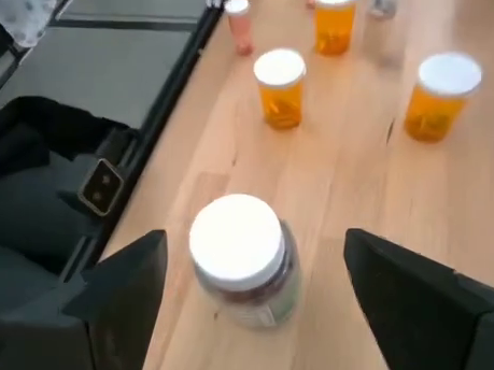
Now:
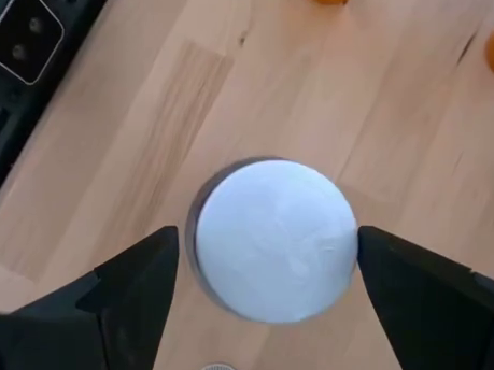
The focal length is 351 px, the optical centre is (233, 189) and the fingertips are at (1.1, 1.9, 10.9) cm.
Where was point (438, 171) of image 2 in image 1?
[398, 216]
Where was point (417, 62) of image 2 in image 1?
[356, 149]
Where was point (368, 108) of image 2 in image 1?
[329, 185]
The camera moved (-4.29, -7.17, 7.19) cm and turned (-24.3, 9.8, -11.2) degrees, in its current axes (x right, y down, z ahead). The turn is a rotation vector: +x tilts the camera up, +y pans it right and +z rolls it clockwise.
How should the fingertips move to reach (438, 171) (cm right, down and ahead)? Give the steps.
Match in image 1: (398, 216)
Lens distortion: small
With the camera's turn undone = (398, 216) rotated by (24.3, -9.8, 11.2) degrees = (341, 92)
Parallax in x = 341 - 438 = -97 px
Pixels from centre = 341 - 233 = 108 px
Depth = (focal length × move right - pixels from centre × move ahead) / parallax = (351 × (-4.29) - 108 × 7.19) / (-97) = (-1505.79 - 776.52) / (-97) = -2282.31 / (-97) = 23.5 cm
Right of the camera ≈ 13.9 cm
Down from the camera ≈ -1.2 cm
Offset = (right, down, depth) - fingertips = (13.9, -1.2, 23.5) - (1.1, 1.9, 10.9) = (12.8, -3.1, 12.6) cm
Between the fingers? no
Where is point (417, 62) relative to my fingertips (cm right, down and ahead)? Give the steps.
Match in image 1: (356, 149)
Lens distortion: small
With the camera's turn undone = (356, 149) rotated by (24.3, -9.8, 11.2) degrees = (324, 10)
Parallax in x = 324 - 417 = -93 px
Pixels from centre = 324 - 233 = 91 px
Depth = (focal length × move right - pixels from centre × move ahead) / parallax = (351 × (-4.29) - 91 × 7.19) / (-93) = (-1505.79 - 654.29) / (-93) = -2160.08 / (-93) = 23.2 cm
Right of the camera = (x - centre x) × depth / focal length = (417 - 233) × 23.2 / 351 = 12.2 cm
Down from the camera = (y - centre y) × depth / focal length = (62 - 189) × 23.2 / 351 = -8.4 cm
Offset = (right, down, depth) - fingertips = (12.2, -8.4, 23.2) - (1.1, 1.9, 10.9) = (11.1, -10.3, 12.3) cm
Between the fingers? no
